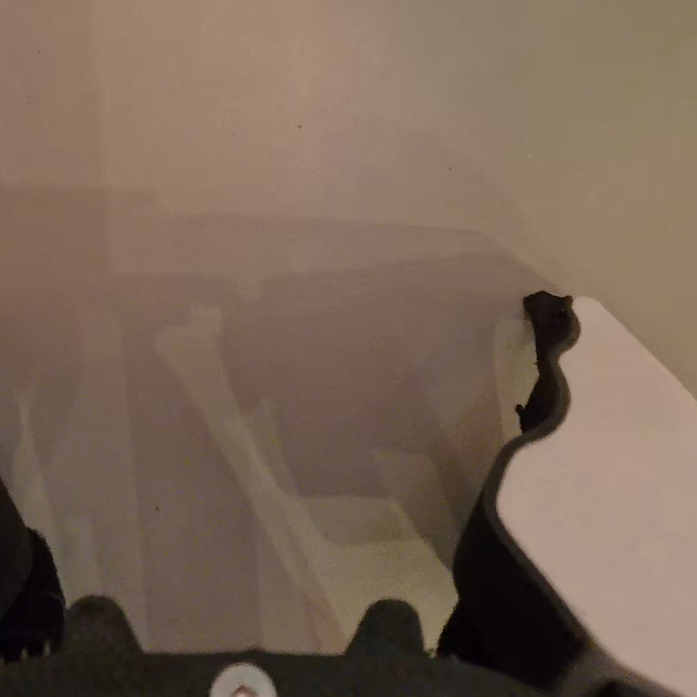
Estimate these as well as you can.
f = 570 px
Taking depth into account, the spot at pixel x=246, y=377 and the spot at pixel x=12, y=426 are 54 millimeters apart.
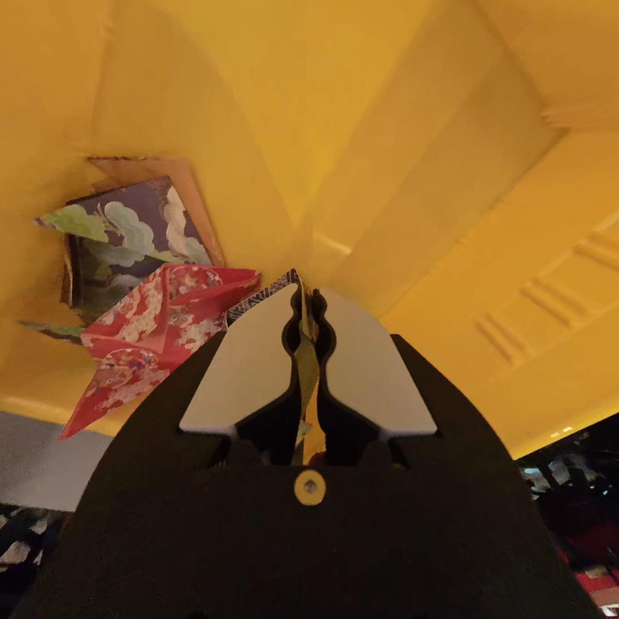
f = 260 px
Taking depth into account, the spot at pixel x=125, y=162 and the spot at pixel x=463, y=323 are 179 millimeters apart.
